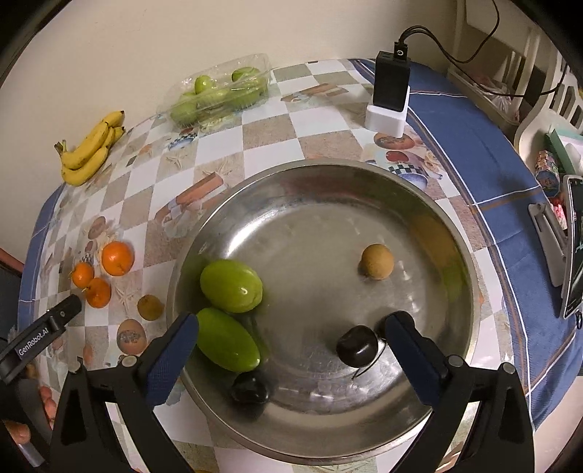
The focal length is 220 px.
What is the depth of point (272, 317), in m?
0.168
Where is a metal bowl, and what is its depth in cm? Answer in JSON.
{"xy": [302, 222], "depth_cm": 19.4}
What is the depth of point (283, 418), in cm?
13.2
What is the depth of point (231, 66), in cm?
29.1
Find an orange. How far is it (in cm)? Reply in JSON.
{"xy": [116, 255], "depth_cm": 18.5}
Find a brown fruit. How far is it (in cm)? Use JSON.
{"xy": [377, 261], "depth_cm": 15.0}
